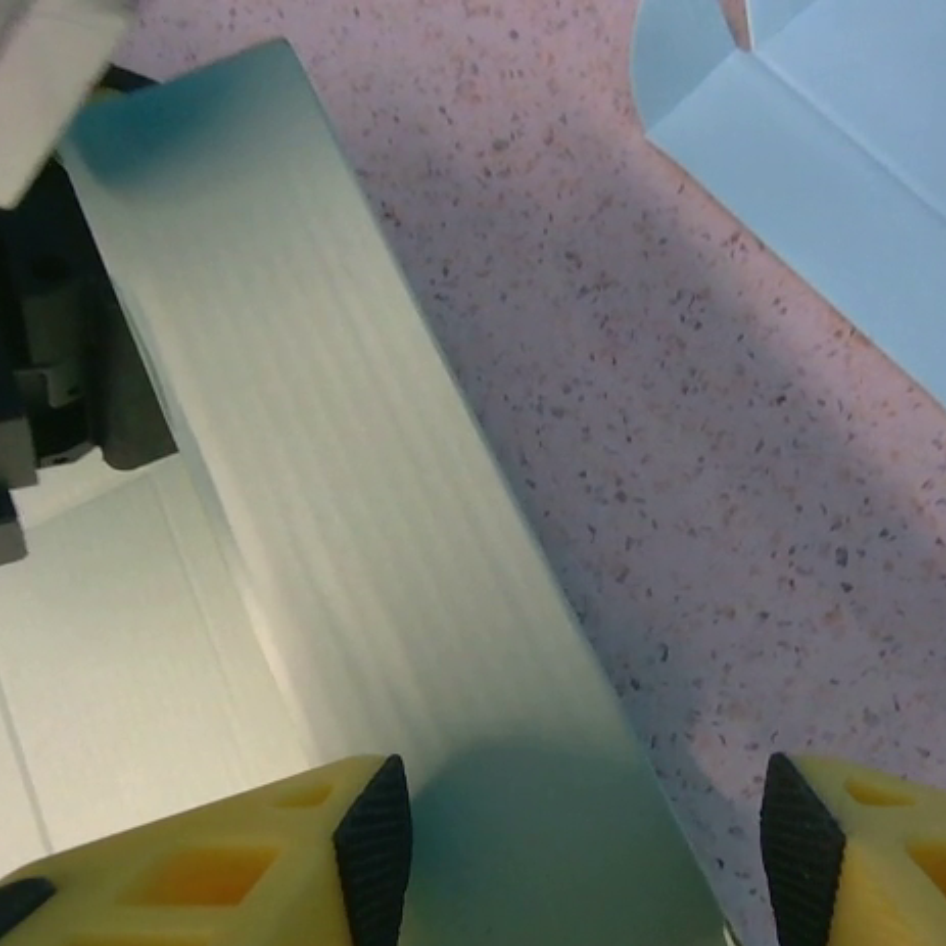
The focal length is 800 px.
I need to point straight at the green paper box at x=307, y=491. How much left/right, how much up/down in cm? Use signs: + is left and down. 3.8, -2.4
Report the distance the green paper box at x=307, y=491 lies ahead of the fingertips along the gripper's heading. (in cm) 3.1
